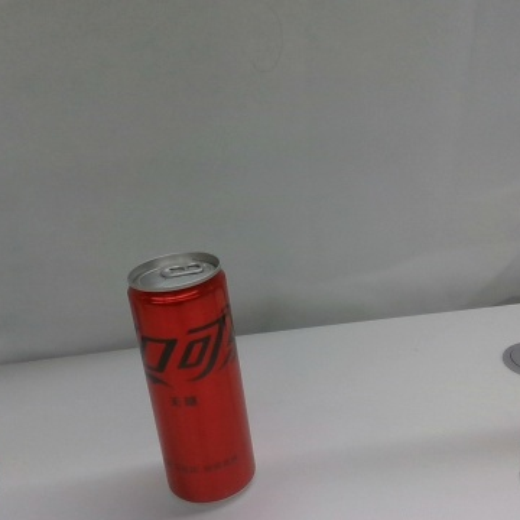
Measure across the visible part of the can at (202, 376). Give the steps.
Physical size ≈ 5.2 cm
Opposite edges: (149, 387), (238, 369)
Size in pixels = sqrt((238 - 149)^2 + (387 - 369)^2) = 91 px
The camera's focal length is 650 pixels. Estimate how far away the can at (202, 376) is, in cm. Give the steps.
Depth = focal length * physical size / size in pixels = 650 * 5.2 / 91 = 37.1 cm
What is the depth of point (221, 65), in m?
0.546
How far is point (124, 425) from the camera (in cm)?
49.3
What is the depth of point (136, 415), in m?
0.504
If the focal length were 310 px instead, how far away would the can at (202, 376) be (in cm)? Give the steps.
Depth = focal length * physical size / size in pixels = 310 * 5.2 / 91 = 17.7 cm
